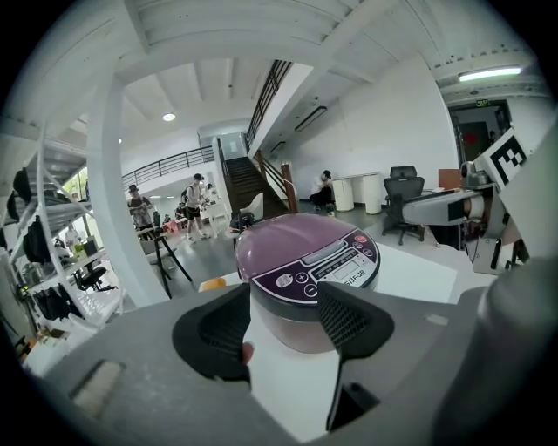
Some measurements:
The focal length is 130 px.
The real-world distance between the point at <336, 104> and the point at <284, 311> is approximately 3.7 m.
Between the cooker at <305, 270> and the point at <293, 204>, the distance is 3.1 m.
The point at <296, 111> appears at a camera distance of 2.7 m.
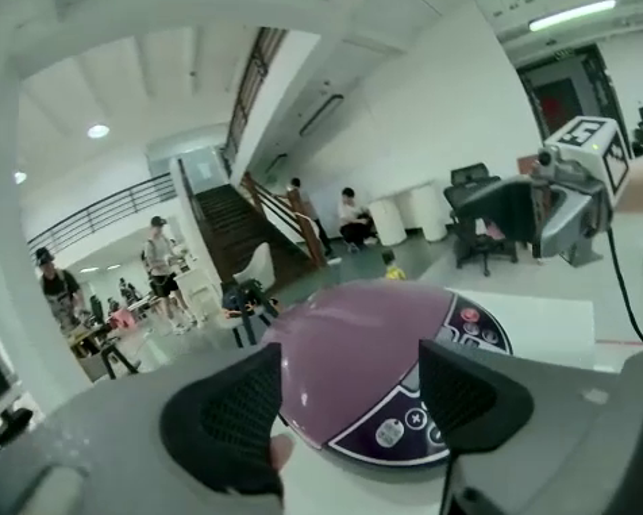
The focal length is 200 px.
The real-world distance between the cooker at <357, 357> and the point at <249, 120> is approximately 4.0 m.
Between the point at <438, 79> and the point at <387, 387>, the distance is 2.9 m.
The cooker at <357, 357> appears at a camera distance of 0.2 m.
